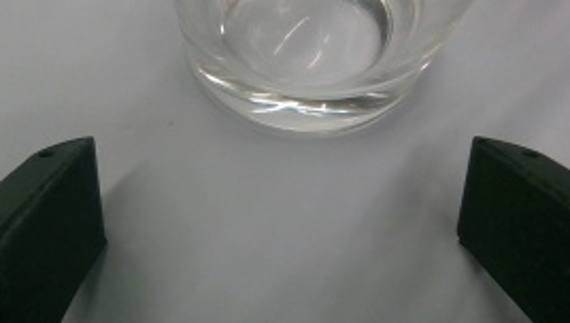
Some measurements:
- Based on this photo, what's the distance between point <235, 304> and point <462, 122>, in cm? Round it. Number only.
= 7
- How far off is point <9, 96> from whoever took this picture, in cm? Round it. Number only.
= 11
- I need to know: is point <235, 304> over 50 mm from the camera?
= Yes
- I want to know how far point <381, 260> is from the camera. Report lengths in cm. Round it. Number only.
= 11
